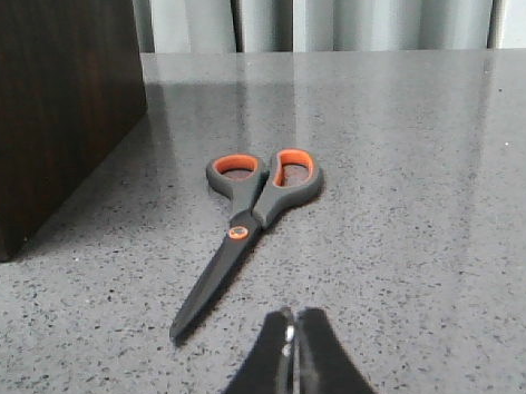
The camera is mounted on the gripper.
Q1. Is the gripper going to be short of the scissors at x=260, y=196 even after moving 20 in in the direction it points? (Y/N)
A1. N

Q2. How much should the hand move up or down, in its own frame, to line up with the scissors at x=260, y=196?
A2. Down 1.7 in

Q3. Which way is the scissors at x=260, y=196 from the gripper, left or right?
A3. Left

